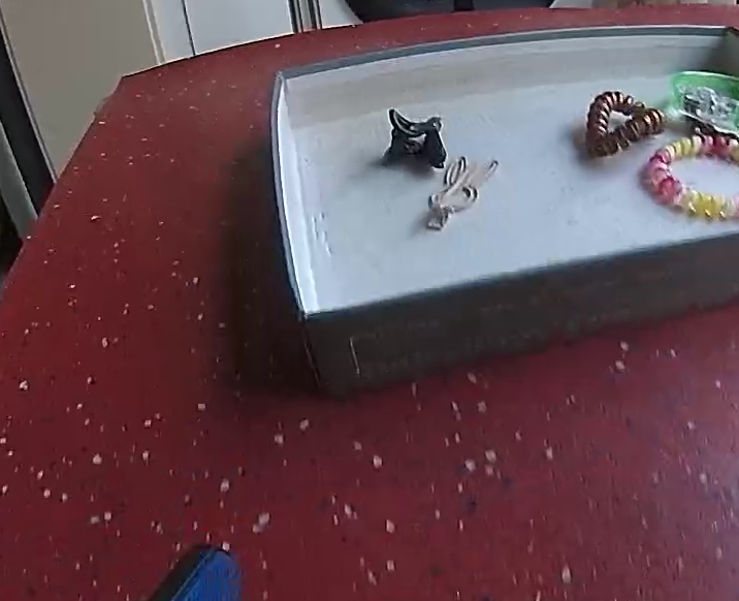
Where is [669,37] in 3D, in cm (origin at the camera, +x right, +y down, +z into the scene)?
(18.2, -17.4, 35.1)

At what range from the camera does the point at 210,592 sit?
0.102m

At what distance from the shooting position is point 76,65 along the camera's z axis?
0.953 m

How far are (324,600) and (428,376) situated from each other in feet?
0.264

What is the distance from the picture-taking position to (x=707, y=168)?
26.9cm

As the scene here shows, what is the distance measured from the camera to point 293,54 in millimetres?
475

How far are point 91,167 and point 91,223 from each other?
0.250ft

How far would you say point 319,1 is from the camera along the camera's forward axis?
3.986ft

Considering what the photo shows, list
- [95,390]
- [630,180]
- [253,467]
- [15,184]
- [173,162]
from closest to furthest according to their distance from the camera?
[253,467] < [95,390] < [630,180] < [173,162] < [15,184]

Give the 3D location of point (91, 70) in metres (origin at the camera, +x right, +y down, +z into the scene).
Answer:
(-0.485, -0.390, 0.963)

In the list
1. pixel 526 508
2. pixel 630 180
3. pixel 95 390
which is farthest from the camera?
pixel 630 180

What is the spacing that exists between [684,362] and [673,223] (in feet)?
0.250

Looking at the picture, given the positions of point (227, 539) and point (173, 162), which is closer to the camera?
point (227, 539)

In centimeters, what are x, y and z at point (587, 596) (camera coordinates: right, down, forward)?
(5.3, 7.5, 14.1)

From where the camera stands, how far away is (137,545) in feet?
0.582

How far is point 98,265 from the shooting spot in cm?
29.8

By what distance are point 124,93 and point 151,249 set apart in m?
0.252

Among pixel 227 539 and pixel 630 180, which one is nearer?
pixel 227 539

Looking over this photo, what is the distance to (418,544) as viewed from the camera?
16.2 centimetres

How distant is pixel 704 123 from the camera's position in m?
0.288

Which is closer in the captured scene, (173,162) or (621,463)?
(621,463)

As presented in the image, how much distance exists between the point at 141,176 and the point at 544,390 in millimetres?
275

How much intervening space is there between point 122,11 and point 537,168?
89.6 centimetres
